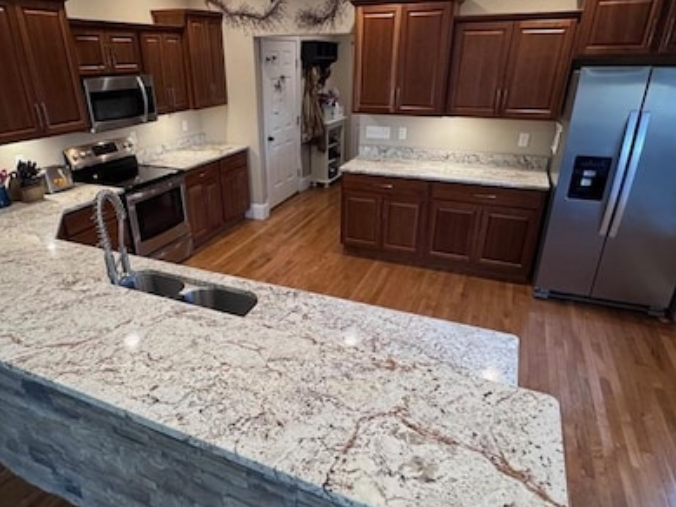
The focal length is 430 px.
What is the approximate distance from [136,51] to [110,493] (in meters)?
3.53

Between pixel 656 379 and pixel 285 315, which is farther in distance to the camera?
pixel 656 379

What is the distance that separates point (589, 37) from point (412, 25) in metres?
1.31

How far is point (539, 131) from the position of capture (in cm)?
397

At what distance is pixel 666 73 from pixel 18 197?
435cm

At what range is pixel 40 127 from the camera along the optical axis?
287 centimetres

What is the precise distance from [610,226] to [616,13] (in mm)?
1513

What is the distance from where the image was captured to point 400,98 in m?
3.95

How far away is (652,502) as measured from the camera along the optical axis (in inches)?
81.0

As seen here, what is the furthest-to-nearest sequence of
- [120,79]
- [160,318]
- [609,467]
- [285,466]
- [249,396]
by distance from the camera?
[120,79] → [609,467] → [160,318] → [249,396] → [285,466]

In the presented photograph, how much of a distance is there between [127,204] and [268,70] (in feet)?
8.27

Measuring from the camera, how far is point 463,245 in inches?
157

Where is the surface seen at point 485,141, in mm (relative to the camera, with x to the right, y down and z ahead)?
(1328, -1032, 4148)

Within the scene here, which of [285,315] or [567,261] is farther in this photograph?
[567,261]

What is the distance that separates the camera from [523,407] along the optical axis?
1081 mm

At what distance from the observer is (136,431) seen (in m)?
1.32

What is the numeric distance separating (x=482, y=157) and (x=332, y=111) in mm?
3020

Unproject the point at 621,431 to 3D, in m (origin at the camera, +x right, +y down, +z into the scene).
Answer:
(1.48, 0.95, 2.44)

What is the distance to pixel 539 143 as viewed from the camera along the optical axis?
401 cm

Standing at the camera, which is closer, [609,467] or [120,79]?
[609,467]

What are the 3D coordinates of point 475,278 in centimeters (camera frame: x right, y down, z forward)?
(121, 23, 406)

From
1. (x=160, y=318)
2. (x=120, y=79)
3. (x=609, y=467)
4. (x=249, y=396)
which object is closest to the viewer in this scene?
(x=249, y=396)

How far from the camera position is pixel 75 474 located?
1.65 metres
